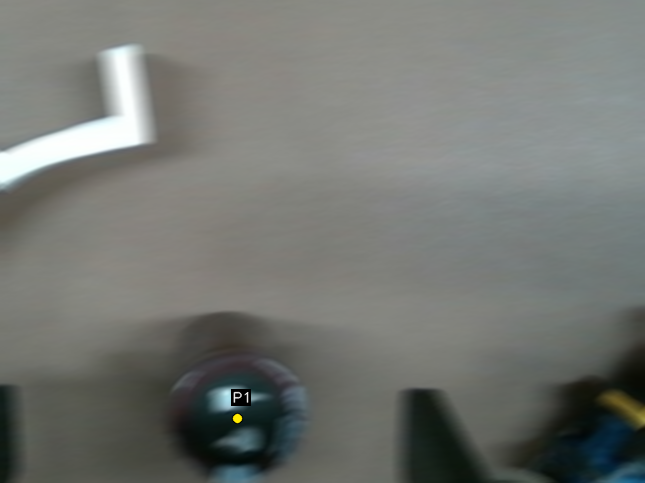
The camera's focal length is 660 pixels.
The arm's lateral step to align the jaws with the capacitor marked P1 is 0.7 cm right.
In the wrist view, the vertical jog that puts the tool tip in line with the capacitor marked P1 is 1.0 cm up.
